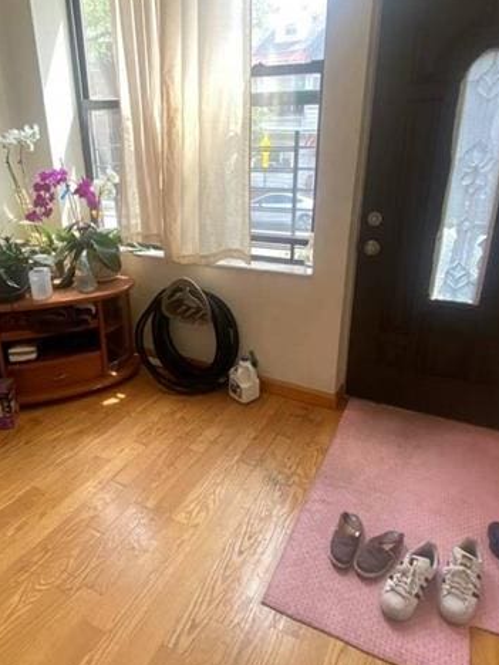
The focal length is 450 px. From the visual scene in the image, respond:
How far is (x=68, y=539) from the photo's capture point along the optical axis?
5.26 ft

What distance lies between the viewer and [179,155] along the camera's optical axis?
2101 mm

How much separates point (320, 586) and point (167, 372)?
4.84 ft

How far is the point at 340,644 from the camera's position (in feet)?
4.29

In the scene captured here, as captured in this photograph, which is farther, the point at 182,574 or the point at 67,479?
the point at 67,479

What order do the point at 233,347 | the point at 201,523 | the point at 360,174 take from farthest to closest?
the point at 233,347
the point at 360,174
the point at 201,523

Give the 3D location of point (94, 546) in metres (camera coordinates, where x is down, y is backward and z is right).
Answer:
(0.73, -1.58, -0.54)

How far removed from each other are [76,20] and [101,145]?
2.31 ft

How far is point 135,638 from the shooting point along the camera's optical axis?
1309 millimetres

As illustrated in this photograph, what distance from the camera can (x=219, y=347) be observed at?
7.94 ft

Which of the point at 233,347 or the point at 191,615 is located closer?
the point at 191,615

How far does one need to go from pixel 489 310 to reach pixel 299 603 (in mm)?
1435

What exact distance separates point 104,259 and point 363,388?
1.54 meters

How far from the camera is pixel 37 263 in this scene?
86.5 inches

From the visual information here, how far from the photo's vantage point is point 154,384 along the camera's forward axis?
8.46ft

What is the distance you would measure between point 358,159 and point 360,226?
0.30 m

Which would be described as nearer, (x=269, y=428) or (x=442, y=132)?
(x=442, y=132)

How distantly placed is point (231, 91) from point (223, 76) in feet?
0.24

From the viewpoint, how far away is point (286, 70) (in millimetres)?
2008

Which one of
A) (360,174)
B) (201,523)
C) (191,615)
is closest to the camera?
(191,615)

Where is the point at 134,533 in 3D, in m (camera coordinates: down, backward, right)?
(0.71, -1.63, -0.41)

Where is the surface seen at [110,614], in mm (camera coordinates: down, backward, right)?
(834, -1370, -416)

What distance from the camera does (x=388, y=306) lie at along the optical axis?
2156mm
